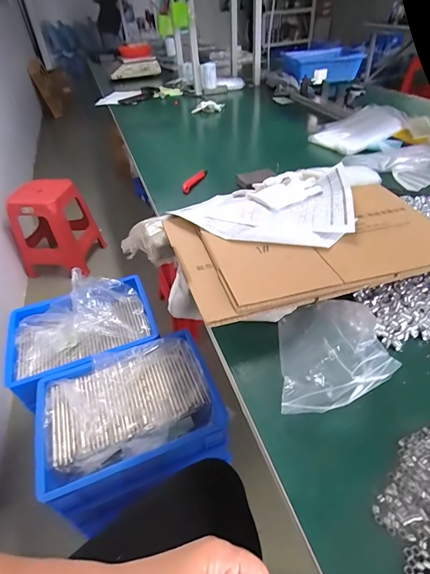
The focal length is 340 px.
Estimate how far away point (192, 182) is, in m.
0.889
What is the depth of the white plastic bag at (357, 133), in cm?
102.8
